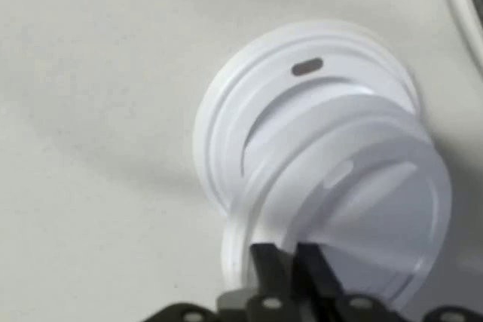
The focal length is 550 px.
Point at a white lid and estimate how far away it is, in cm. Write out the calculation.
Pixel: (377, 214)
Opposite edges: (215, 201), (433, 143)
Span in the image = sqrt((433 - 215)^2 + (201 - 143)^2) = 226 px
Actual span ≈ 7.7 cm
Depth = focal length * actual span / span in the image = 550 * 7.7 / 226 = 18.7 cm
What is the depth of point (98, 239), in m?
0.228
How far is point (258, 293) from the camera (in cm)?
13.5
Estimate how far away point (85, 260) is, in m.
0.232
